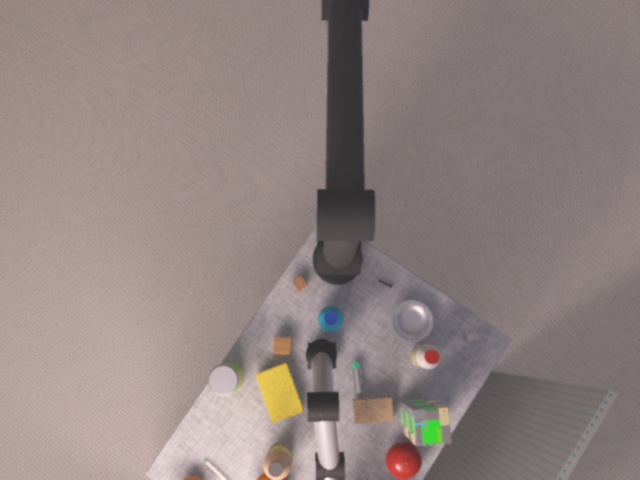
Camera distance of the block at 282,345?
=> around 1.55 m
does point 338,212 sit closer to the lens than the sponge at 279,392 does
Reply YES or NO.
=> YES
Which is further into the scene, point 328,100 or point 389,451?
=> point 389,451
